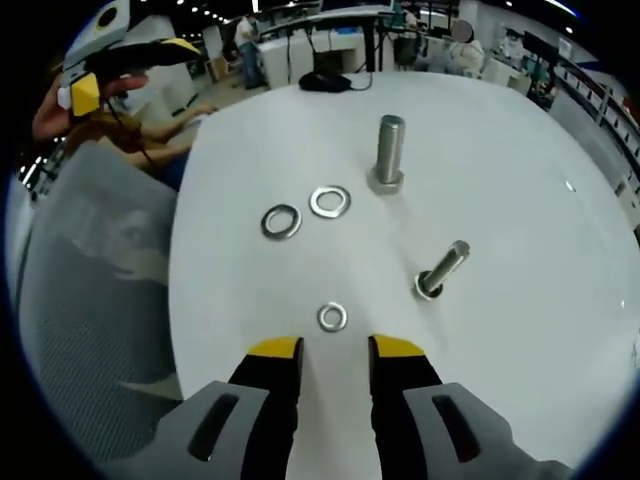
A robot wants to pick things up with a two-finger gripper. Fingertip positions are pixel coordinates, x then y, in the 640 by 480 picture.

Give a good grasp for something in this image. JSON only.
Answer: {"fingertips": [[352, 141], [428, 162]]}

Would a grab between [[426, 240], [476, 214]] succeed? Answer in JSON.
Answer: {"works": false, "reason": "misses"}

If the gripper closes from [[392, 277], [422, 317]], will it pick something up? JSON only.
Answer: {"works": false, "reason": "misses"}

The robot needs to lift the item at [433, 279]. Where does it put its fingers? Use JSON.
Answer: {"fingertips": [[425, 255], [454, 292]]}

